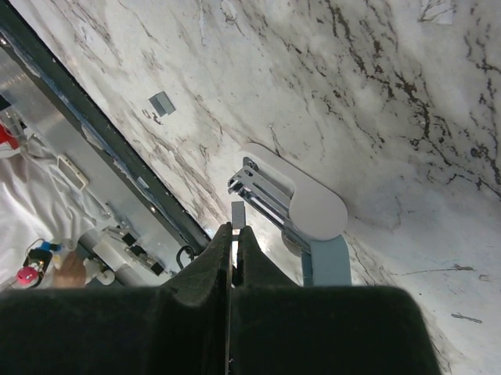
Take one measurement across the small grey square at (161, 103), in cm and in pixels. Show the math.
Actual size: about 1.4 cm
Edges: (156, 95), (168, 114)
Size in the image = sqrt((168 - 156)^2 + (114 - 95)^2) = 22 px
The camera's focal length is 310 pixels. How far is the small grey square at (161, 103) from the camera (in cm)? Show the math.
Depth = focal length * actual size / size in the image = 310 * 1.4 / 22 = 19.7 cm
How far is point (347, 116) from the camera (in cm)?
10.7
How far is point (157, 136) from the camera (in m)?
0.24
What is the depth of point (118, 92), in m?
0.23
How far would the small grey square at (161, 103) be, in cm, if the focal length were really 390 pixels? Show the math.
Depth = focal length * actual size / size in the image = 390 * 1.4 / 22 = 24.8 cm
